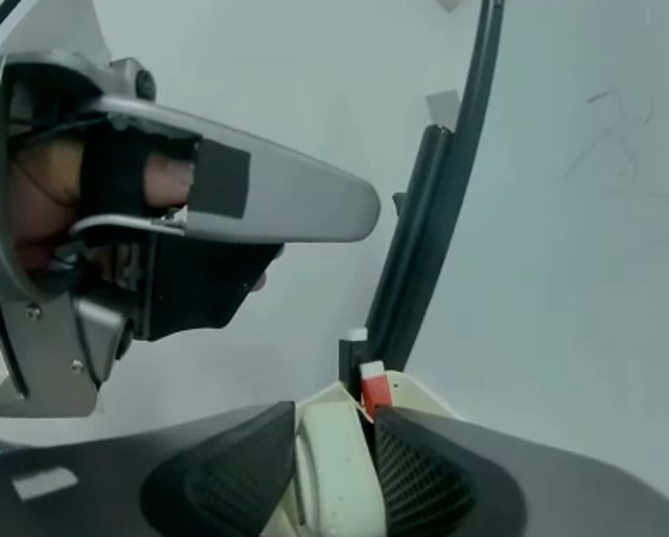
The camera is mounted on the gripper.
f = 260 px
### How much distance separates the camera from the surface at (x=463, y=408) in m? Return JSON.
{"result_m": 0.128}

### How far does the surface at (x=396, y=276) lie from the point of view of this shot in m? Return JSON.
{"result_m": 0.167}

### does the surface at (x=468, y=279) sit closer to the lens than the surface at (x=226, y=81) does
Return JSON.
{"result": true}

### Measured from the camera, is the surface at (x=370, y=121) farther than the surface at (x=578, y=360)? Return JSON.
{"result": true}

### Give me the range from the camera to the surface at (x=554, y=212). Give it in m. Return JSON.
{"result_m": 0.102}

